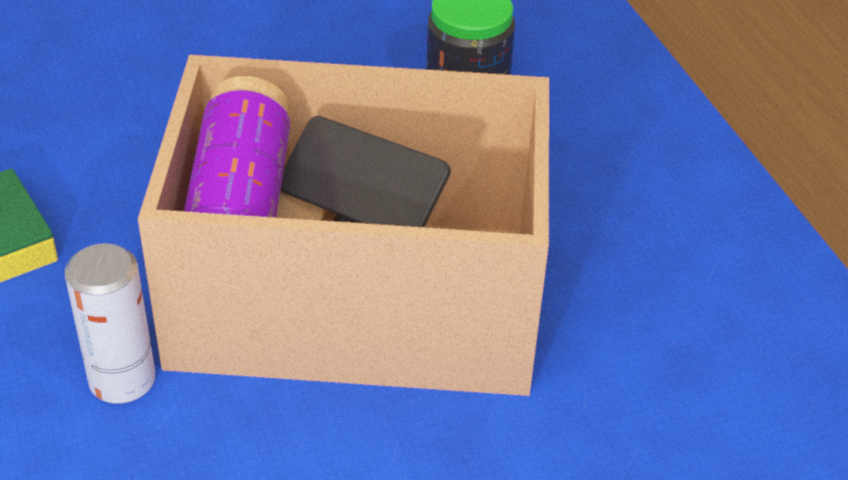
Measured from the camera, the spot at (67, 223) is 125.5 cm away.
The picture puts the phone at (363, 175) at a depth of 109.8 cm.
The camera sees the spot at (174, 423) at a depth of 109.6 cm.
